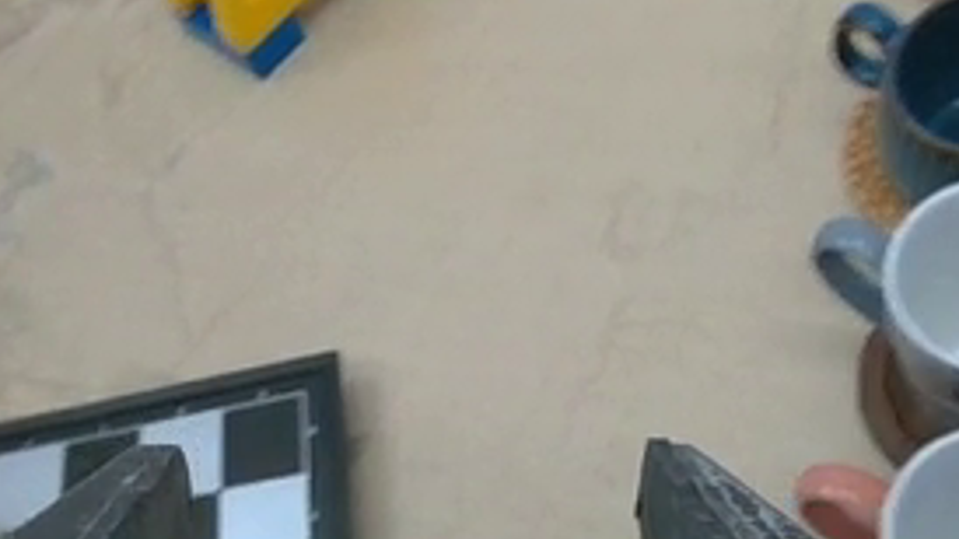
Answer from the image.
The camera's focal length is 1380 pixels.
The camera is 47.5 cm above the table.
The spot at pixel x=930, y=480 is 8.7 cm above the table.
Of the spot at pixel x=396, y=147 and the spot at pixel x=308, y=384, the spot at pixel x=396, y=147 is lower.
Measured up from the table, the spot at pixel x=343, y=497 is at 2.0 cm.
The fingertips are 34.4 cm off the table.
